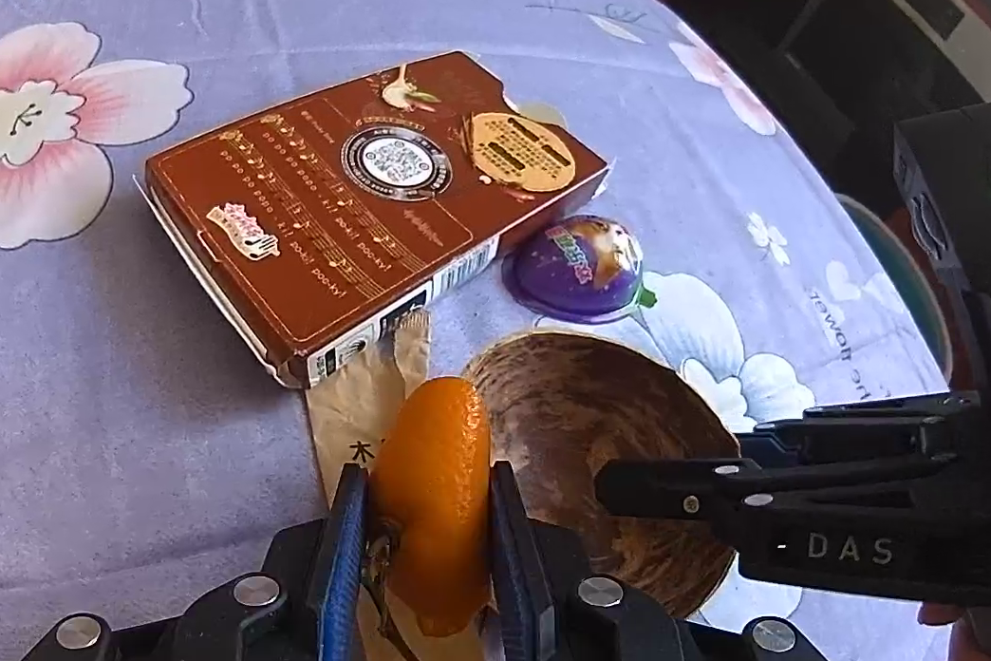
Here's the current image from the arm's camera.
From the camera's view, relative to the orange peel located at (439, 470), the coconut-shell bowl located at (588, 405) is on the right.
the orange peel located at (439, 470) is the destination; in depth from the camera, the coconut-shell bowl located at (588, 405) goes closer
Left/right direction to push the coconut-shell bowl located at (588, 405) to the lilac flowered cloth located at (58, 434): left.
